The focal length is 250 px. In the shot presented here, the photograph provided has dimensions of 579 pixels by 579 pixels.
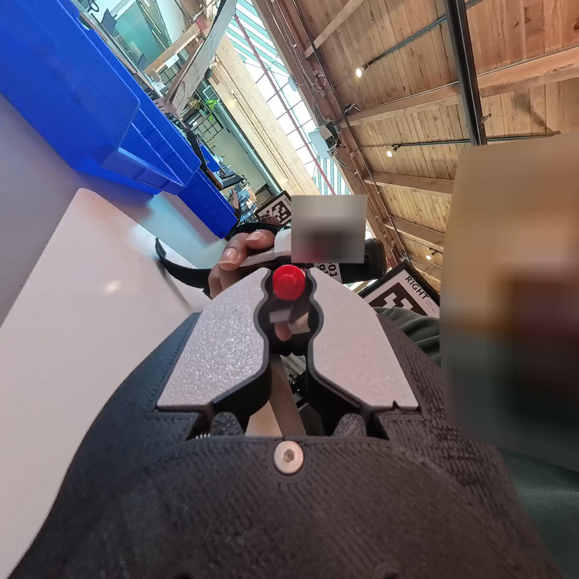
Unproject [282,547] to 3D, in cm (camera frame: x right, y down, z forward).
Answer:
(-0.1, 4.1, 3.9)

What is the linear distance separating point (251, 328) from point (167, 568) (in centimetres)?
5.7

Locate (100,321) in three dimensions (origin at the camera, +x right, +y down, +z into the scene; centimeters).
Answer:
(-12.3, 2.1, 16.0)

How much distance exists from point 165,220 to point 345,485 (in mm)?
441

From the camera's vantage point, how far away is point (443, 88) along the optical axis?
2794mm

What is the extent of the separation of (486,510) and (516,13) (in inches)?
134.75

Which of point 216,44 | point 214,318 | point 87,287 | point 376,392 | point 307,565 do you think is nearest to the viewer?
point 307,565

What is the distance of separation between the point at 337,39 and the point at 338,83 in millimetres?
671

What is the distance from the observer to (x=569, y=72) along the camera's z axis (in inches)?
67.60

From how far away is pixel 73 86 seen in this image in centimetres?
23.8

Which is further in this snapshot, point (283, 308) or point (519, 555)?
point (283, 308)

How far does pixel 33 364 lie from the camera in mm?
114

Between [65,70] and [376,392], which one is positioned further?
[65,70]

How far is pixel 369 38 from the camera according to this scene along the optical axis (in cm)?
326.7

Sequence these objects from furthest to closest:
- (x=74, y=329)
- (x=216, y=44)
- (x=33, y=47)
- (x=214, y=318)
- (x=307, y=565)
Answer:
(x=216, y=44) > (x=33, y=47) > (x=74, y=329) > (x=214, y=318) > (x=307, y=565)

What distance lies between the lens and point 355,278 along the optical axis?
27.7cm

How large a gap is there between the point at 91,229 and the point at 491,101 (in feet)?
12.15

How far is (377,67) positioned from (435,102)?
4.375ft

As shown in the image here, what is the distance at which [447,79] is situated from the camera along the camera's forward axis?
276.6cm

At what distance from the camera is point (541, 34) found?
1909 mm

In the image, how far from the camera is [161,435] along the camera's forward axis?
0.06m

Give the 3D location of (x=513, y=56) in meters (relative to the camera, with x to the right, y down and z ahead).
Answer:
(1.958, -2.035, 2.138)

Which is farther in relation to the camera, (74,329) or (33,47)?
(33,47)
